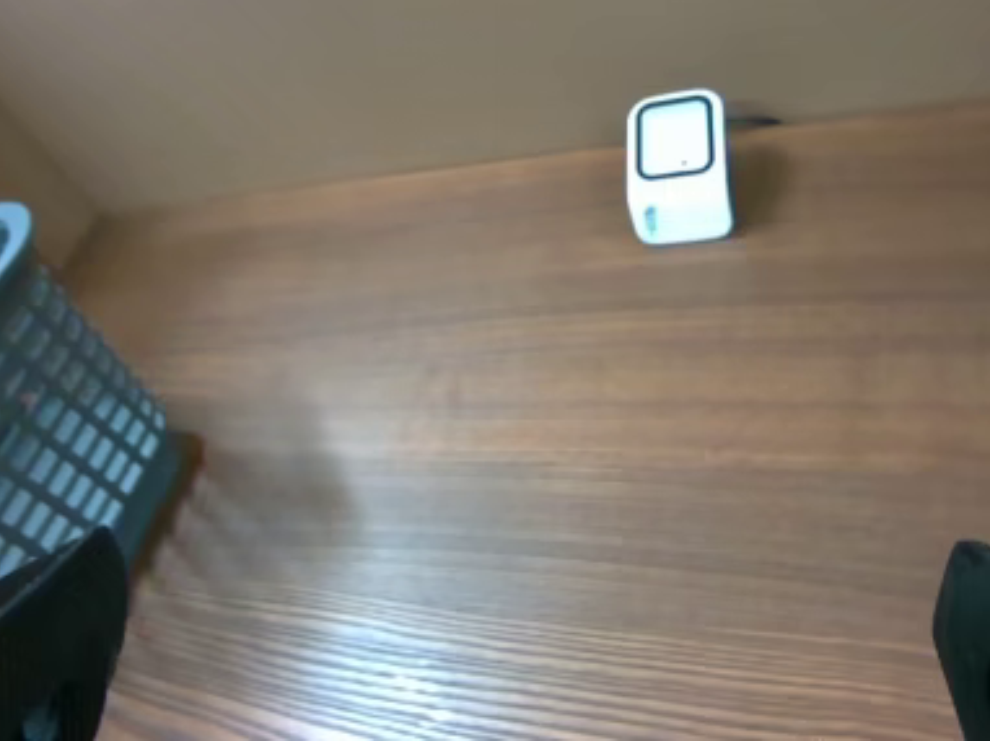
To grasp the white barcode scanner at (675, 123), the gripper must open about 8.8 cm.
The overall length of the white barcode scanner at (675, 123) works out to 13.9 cm.
